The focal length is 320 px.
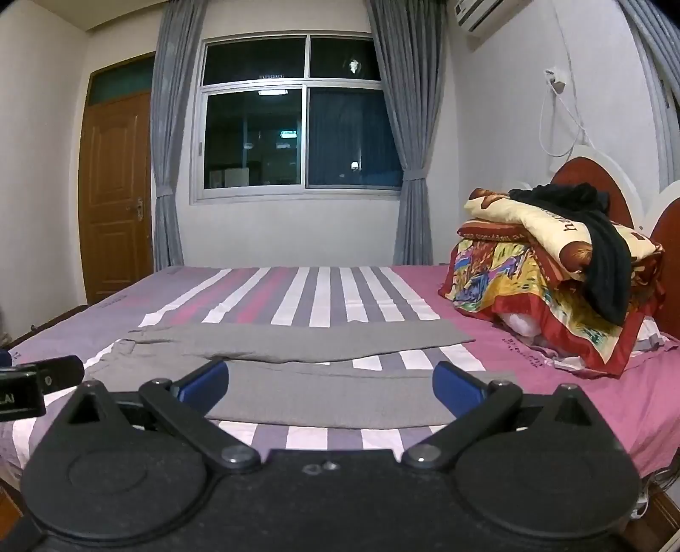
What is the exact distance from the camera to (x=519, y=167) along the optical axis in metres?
1.427

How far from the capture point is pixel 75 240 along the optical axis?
2.085 meters

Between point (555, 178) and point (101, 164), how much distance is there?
3114 millimetres

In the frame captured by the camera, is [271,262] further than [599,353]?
Yes

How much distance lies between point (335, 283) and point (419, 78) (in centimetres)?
186.4

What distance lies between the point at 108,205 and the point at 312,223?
1745 millimetres

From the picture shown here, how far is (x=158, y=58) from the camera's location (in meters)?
1.673

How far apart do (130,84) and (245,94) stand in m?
1.095

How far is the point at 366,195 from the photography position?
7.493ft

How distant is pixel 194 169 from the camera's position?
2126 mm

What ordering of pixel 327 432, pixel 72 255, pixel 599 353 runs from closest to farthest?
pixel 327 432, pixel 599 353, pixel 72 255

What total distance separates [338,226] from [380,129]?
2.775ft

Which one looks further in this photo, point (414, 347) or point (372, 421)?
point (414, 347)

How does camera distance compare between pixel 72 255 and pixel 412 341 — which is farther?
pixel 72 255

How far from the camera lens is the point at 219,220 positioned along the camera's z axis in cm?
222.2

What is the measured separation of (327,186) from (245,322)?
1705 millimetres

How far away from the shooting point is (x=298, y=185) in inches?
89.22

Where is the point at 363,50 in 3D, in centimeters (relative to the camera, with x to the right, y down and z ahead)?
(23.6, -192.9, 203.1)

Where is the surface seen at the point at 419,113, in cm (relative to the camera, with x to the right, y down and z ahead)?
(64.2, -131.3, 205.7)

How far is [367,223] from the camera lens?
91.24 inches

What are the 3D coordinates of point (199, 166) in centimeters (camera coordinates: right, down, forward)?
(-104.2, -92.9, 213.6)

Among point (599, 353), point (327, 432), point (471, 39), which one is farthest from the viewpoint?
point (471, 39)

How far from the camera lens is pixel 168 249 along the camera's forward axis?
209.2 centimetres
